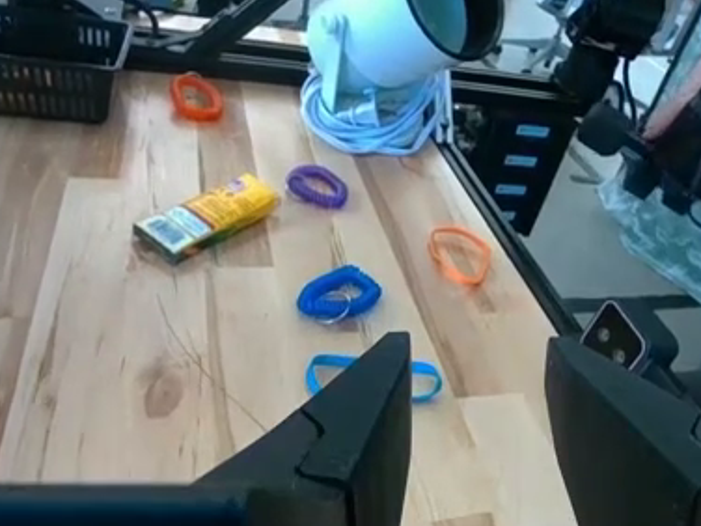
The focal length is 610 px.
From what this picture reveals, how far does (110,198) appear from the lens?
44.3cm

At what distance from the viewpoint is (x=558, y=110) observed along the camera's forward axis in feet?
2.411

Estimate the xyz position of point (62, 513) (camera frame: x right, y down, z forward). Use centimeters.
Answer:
(-1.7, 1.5, 3.7)

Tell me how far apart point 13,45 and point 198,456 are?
44.7cm

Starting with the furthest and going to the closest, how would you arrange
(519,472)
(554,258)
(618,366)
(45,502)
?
1. (554,258)
2. (519,472)
3. (618,366)
4. (45,502)

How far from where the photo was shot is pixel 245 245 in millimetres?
424

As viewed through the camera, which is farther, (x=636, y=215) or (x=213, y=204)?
(x=636, y=215)

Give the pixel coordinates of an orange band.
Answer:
[461,256]

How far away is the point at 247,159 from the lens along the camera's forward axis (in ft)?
1.706

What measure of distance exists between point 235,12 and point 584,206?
2185 millimetres

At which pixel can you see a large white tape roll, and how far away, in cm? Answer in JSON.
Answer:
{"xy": [405, 8], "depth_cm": 45.3}

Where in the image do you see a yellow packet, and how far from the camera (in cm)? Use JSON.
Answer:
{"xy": [206, 219], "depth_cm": 41.6}

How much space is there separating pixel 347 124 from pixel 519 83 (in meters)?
0.303

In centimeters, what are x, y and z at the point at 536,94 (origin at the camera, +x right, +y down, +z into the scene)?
(23.1, -21.0, 73.0)

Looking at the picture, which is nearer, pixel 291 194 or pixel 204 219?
pixel 204 219

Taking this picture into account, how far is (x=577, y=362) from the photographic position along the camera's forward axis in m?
0.088

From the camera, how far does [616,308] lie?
34.7 cm

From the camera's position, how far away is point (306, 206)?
0.477 meters

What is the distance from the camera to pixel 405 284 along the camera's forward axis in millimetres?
418

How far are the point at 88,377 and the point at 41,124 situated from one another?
0.277m
